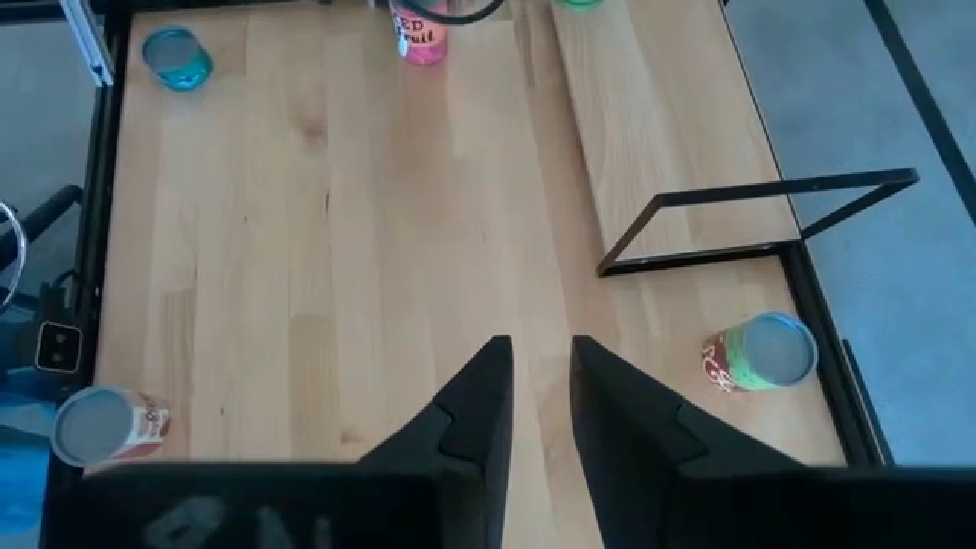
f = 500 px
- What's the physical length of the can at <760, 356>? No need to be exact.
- 0.10 m.
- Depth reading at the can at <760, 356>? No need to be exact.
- 0.42 m.
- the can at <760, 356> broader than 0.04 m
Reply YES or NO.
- YES.
